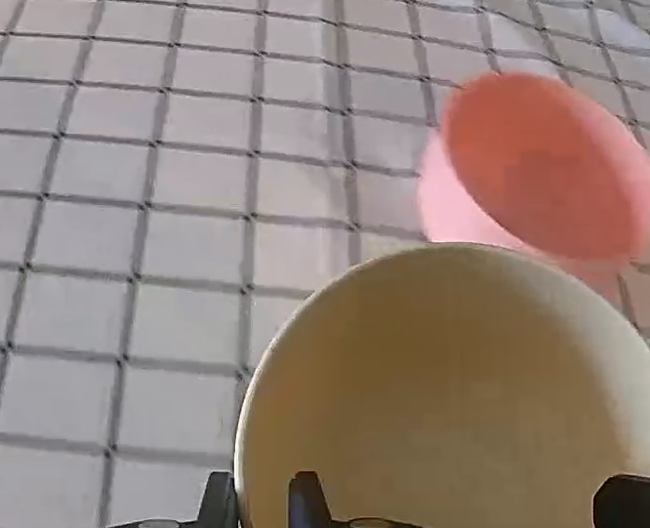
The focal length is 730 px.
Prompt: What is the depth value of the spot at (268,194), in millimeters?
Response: 334 millimetres

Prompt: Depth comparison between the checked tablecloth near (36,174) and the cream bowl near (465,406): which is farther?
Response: the checked tablecloth

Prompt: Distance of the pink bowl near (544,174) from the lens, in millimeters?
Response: 358 millimetres

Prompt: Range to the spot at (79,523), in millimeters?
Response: 235 millimetres

